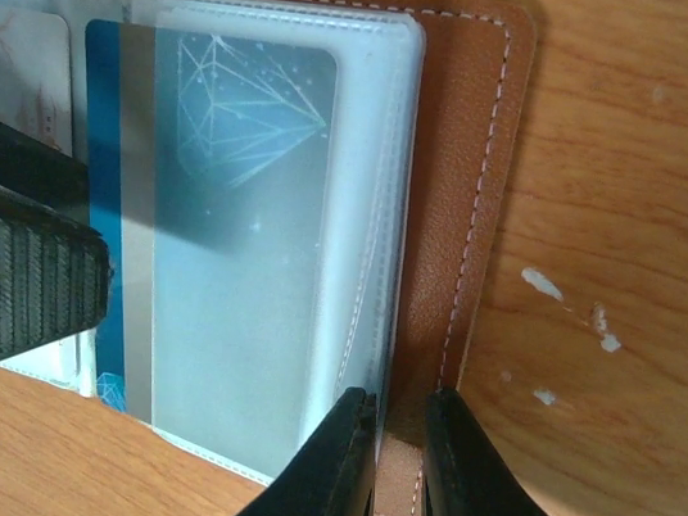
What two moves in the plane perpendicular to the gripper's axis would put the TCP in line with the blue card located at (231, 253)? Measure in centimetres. 3.3 centimetres to the left, 2.7 centimetres up
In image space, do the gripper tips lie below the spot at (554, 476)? no
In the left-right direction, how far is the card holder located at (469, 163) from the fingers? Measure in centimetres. 1.0 centimetres to the right
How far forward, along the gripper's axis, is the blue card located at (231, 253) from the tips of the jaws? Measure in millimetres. 12 millimetres
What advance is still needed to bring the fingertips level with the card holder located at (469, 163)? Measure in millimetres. 9 millimetres
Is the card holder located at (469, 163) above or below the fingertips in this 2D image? above
